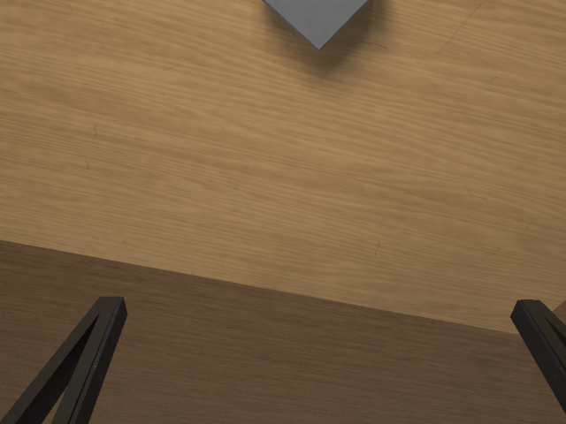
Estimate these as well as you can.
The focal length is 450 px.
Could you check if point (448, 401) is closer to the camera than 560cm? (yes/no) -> yes
